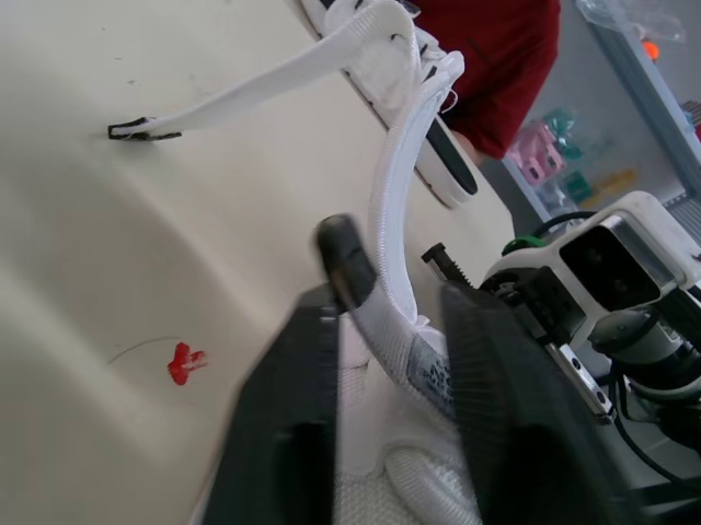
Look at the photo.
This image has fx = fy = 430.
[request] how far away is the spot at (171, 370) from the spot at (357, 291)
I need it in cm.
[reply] 7.0
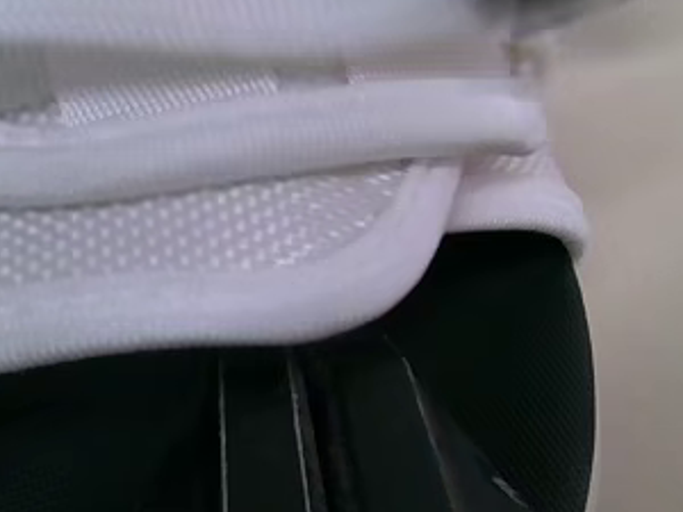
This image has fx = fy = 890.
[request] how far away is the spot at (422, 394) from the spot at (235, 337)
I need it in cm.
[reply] 1.6
